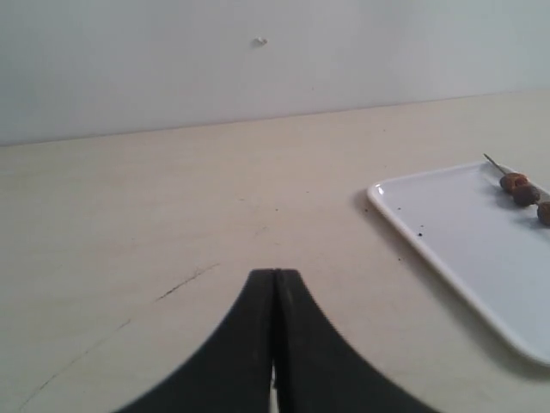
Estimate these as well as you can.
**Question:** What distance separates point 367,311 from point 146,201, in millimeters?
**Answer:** 283

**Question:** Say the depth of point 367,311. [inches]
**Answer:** 13.7

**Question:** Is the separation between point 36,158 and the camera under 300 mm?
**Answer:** No

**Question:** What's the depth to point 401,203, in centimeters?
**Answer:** 47.7

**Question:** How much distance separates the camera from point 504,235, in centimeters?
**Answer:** 42.6

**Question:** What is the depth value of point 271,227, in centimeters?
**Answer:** 44.4

